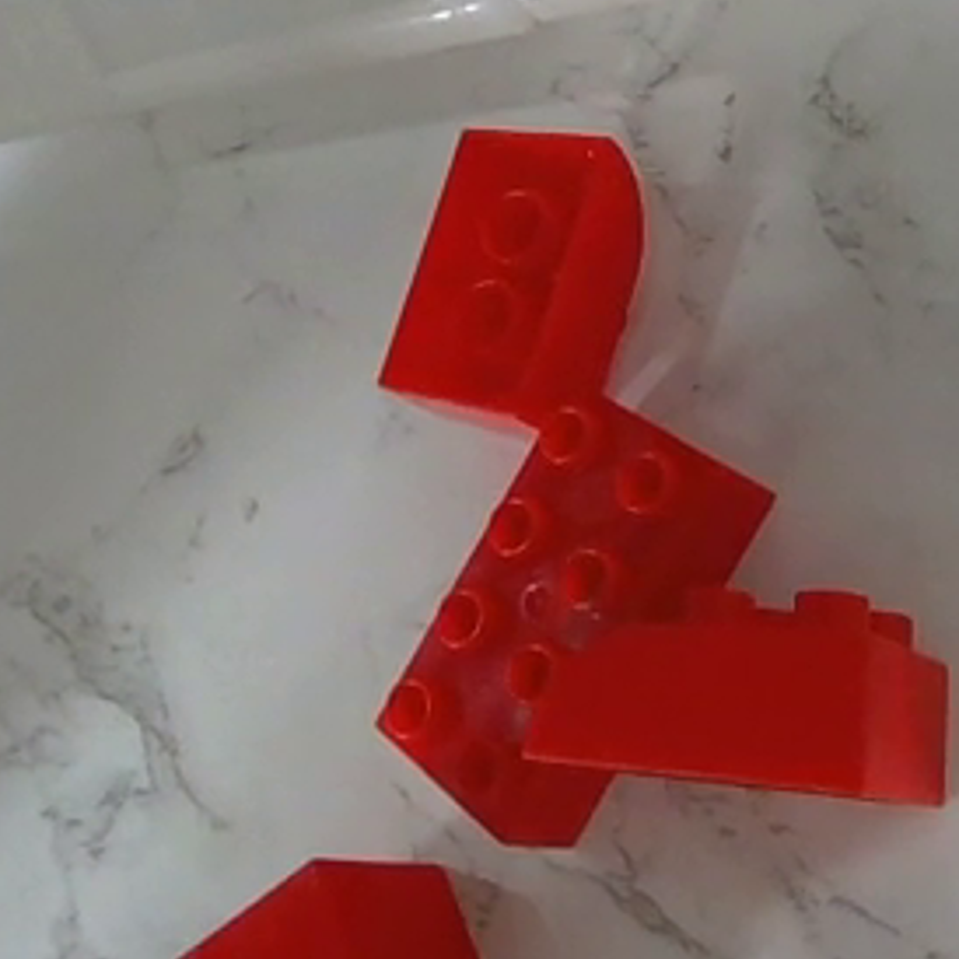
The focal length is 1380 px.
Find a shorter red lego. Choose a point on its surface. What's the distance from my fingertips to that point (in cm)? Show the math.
Where the fingertips would meet: at (519, 914), depth ≈ 9.3 cm
Shorter red lego: at (817, 694), depth ≈ 16.5 cm
Forward = object depth - fingertip depth = 16.5 - 9.3 = 7.2 cm
Right of the fingertips ≈ 3.6 cm
Down from the fingertips ≈ 0.1 cm
Distance = sqrt(forward^2 + right^2 + down^2) = sqrt(7.2^2 + 3.6^2 + 0.1^2) = 8.1 cm
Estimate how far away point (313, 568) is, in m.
0.26
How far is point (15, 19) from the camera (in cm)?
29.2
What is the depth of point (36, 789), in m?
0.29
